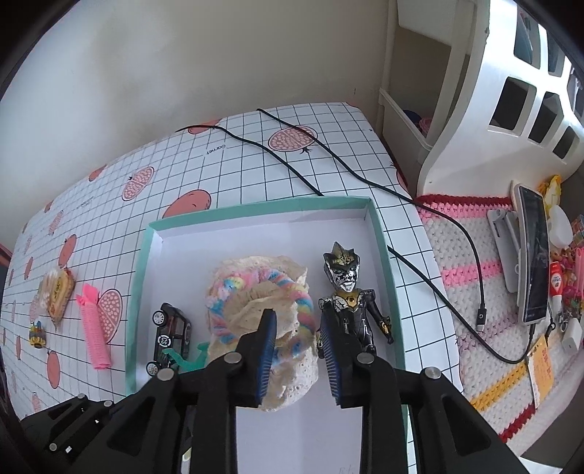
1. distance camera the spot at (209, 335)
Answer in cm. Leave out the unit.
17.6
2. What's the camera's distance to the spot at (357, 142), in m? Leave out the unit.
0.272
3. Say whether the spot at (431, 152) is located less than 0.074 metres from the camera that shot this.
No
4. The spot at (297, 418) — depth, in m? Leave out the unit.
0.143
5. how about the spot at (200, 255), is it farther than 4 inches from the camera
Yes
